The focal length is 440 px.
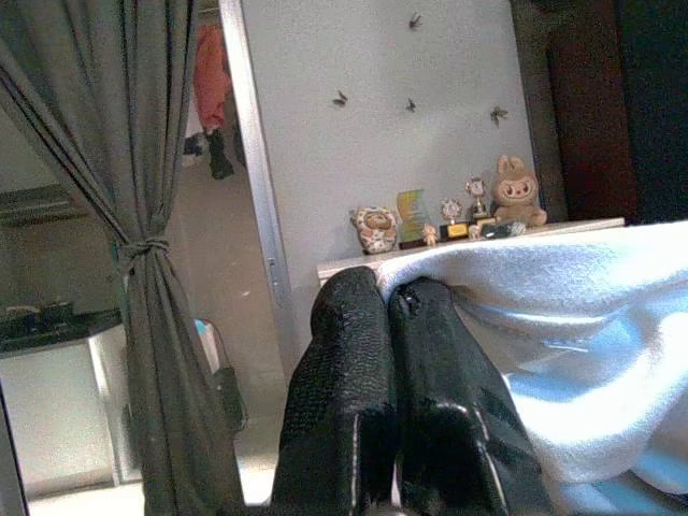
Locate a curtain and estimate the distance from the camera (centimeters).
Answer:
(141, 247), 118.7 centimeters

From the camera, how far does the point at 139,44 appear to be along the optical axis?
117.1 centimetres

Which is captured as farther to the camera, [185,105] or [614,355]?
[185,105]

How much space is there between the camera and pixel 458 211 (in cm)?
131.3

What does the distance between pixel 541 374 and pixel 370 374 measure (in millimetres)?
52

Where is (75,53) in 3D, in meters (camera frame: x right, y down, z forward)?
(-0.737, -0.561, 1.167)

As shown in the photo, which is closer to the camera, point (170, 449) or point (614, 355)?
point (614, 355)

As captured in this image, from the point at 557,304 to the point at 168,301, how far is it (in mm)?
1221

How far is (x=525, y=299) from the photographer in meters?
0.088

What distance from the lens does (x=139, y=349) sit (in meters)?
1.167

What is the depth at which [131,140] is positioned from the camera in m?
1.186

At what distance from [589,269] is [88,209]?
4.379 feet

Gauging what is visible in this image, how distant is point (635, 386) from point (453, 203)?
1.251 m

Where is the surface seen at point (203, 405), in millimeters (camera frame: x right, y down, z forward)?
(-389, 399, 1176)

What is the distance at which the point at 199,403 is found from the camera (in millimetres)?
1171

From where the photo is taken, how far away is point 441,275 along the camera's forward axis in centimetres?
8.6

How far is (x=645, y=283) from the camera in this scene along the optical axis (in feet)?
0.286
